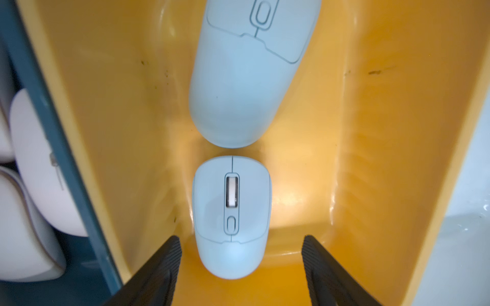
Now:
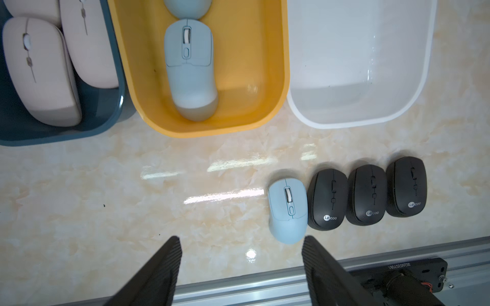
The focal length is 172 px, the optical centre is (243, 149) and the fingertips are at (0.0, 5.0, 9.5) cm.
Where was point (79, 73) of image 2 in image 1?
[50, 221]
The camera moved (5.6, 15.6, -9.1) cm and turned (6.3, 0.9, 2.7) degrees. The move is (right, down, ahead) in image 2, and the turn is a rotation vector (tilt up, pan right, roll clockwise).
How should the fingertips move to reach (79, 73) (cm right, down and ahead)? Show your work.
In image 1: (50, 221)
Lens distortion: small
With the camera's turn undone = (50, 221) rotated by (-6.3, -0.9, -2.7) degrees = (36, 256)
Disparity in y = 256 - 73 = 183 px
Pixels from centre = 256 - 149 = 107 px
Depth = (focal length * move down - pixels from centre * move ahead) / disparity = (172 * 15.6 - 107 * (-9.1)) / 183 = (2683.2 - (-973.7)) / 183 = 3656.9 / 183 = 20.0 cm
Right of the camera ~ -19.1 cm
Down from the camera ~ -8.3 cm
Offset = (right, down, depth) - fingertips = (-19.1, -8.3, 20.0) - (0.0, 5.0, 9.5) = (-19.1, -13.3, 10.5) cm
Between the fingers? no
